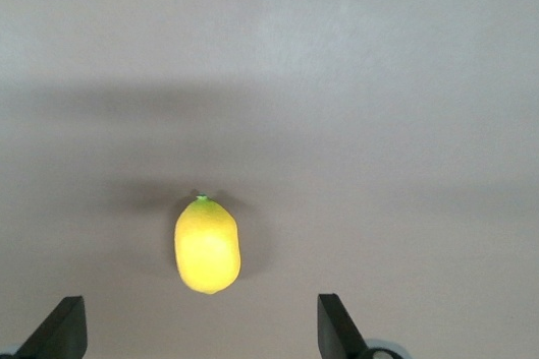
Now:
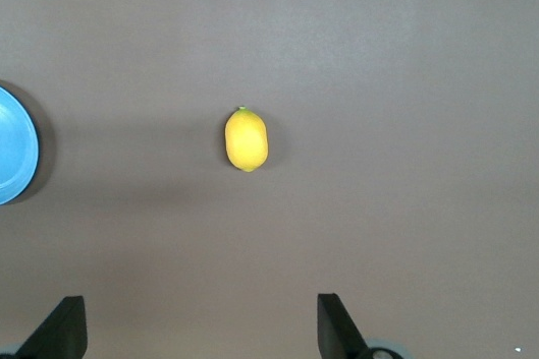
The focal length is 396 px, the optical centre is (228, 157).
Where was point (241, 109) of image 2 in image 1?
[200, 199]
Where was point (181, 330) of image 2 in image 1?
out of view
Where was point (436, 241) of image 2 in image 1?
out of view
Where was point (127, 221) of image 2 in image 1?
hidden
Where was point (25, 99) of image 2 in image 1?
out of view
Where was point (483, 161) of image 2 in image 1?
out of view
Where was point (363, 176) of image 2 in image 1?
[385, 290]
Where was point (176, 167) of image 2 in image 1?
[112, 271]
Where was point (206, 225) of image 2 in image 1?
[157, 350]
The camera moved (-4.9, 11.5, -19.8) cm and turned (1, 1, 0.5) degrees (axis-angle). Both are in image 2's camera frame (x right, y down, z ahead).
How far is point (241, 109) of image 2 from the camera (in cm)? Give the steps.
Same point in image 1: (200, 199)
Lens distortion: small
With the camera's turn undone = (200, 199) rotated by (-1, -1, -0.5) degrees = (193, 206)
Disparity in y = 206 − 109 = 97 px
Pixels from centre = 206 − 157 = 49 px
Depth = (focal length × move down − pixels from centre × move ahead) ÷ disparity = (396 × 11.5 − 49 × (-19.8)) ÷ 97 = (4554 − (-970.2)) ÷ 97 = 5524.2 ÷ 97 = 57.0 cm
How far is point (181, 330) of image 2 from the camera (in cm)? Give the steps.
Same point in image 1: out of view, so can't triangulate
Depth by eye ≈ 66.9 cm
